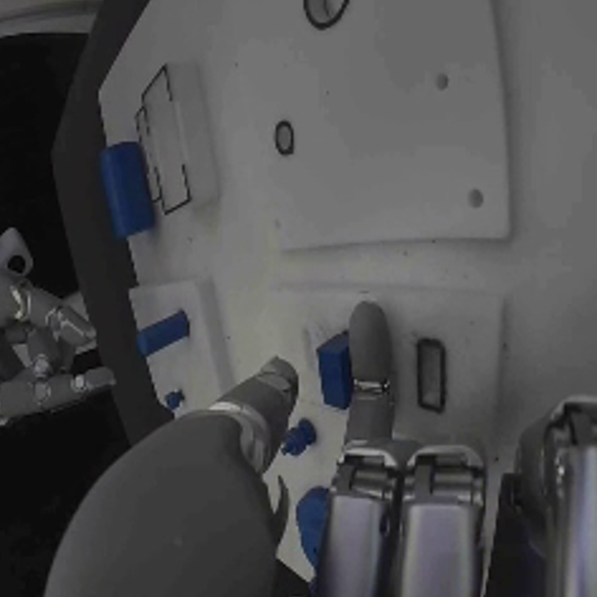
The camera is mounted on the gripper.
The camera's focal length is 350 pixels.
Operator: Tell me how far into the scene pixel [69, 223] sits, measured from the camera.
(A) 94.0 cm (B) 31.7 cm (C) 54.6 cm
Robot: C
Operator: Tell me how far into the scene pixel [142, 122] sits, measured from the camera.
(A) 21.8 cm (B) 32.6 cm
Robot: A
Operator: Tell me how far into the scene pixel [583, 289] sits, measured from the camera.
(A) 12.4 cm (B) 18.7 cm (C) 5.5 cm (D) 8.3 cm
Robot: D
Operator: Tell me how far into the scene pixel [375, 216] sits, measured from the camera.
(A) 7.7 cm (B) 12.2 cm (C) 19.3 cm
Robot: B
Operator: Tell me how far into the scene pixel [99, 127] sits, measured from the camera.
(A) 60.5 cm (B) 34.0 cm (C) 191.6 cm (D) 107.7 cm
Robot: B
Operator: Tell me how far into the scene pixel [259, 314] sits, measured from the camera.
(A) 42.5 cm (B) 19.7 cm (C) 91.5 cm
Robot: B
